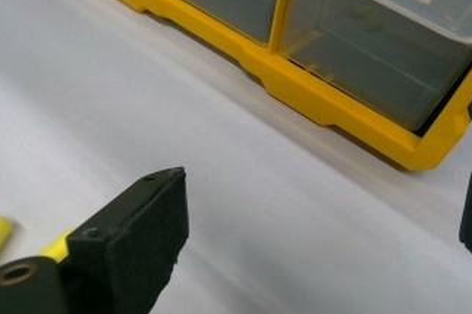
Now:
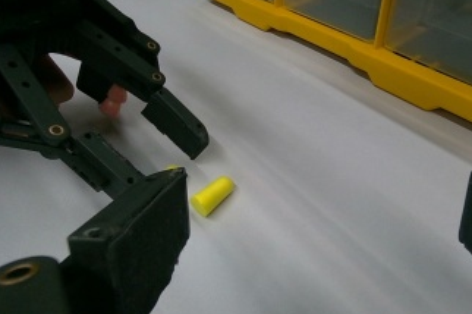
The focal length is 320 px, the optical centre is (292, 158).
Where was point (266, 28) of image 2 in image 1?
[140, 9]
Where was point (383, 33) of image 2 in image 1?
[278, 36]
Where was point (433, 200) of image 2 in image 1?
[327, 234]
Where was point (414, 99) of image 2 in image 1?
[309, 113]
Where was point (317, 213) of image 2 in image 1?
[200, 265]
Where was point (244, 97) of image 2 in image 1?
[107, 104]
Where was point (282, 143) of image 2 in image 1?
[157, 169]
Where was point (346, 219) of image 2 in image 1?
[235, 269]
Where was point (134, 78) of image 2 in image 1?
moved
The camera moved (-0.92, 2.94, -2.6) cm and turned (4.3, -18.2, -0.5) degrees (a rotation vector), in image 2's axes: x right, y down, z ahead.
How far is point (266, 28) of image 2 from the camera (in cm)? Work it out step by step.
Same point in image 1: (140, 9)
Lens distortion: small
Corrected for the turn = (140, 9) rotated by (-4.3, 18.2, 0.5) degrees = (255, 48)
Shift in y = 48 − 28 = 20 px
Pixels from centre = 48 − 158 = -110 px
Depth = (focal length × move down − pixels from centre × move ahead) ÷ shift = (320 × 2.94 − (-110) × (-2.6)) ÷ 20 = (940.8 − 286) ÷ 20 = 654.8 ÷ 20 = 32.7 cm
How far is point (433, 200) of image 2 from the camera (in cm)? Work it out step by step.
Same point in image 1: (327, 234)
Lens distortion: small
Corrected for the turn = (327, 234) rotated by (-4.3, 18.2, 0.5) degrees = (439, 269)
Shift in y = 269 − 200 = 69 px
Pixels from centre = 269 − 158 = 111 px
Depth = (focal length × move down − pixels from centre × move ahead) ÷ shift = (320 × 2.94 − 111 × (-2.6)) ÷ 69 = (940.8 − (-288.6)) ÷ 69 = 1229.4 ÷ 69 = 17.8 cm
